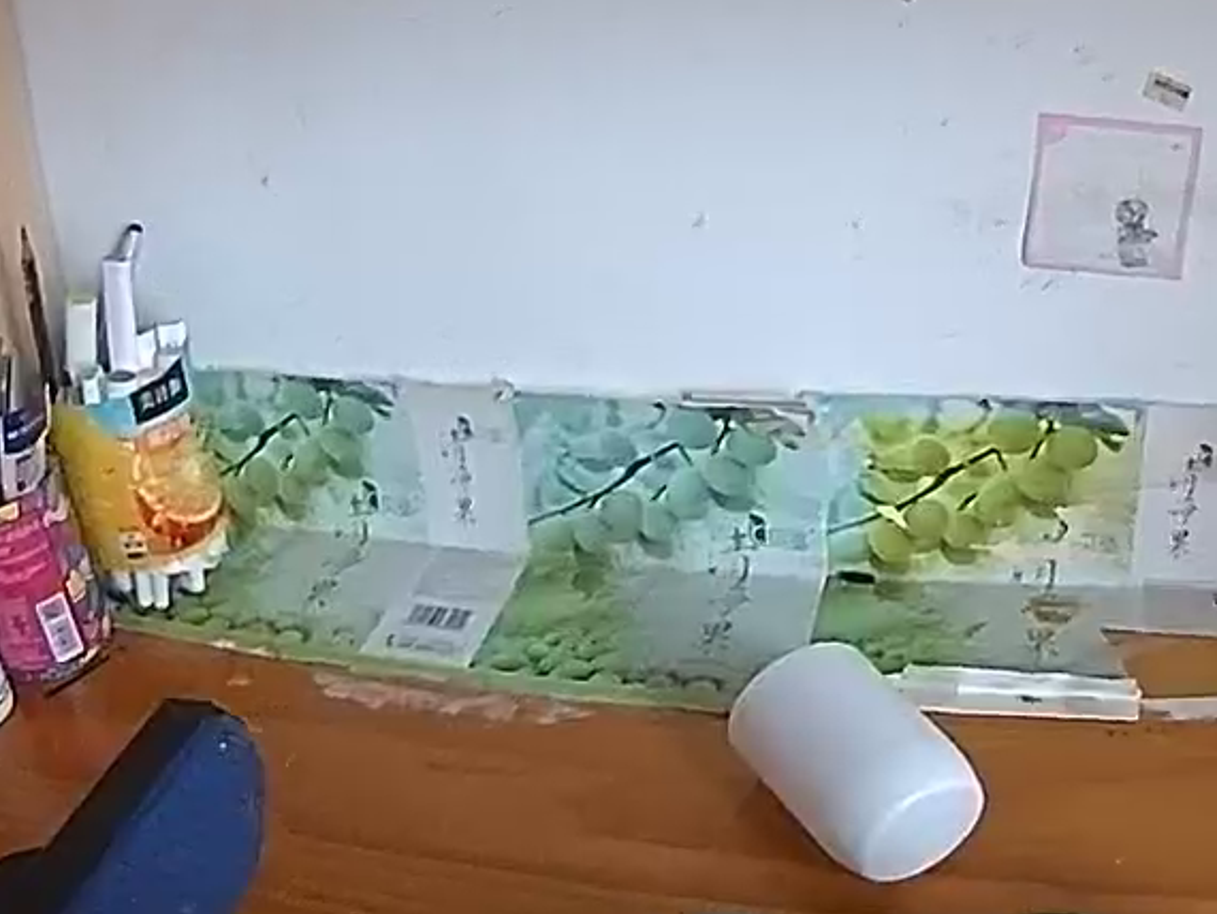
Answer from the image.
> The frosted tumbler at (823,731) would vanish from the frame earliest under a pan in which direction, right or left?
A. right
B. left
B
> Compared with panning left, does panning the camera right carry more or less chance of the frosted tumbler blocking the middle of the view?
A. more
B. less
A
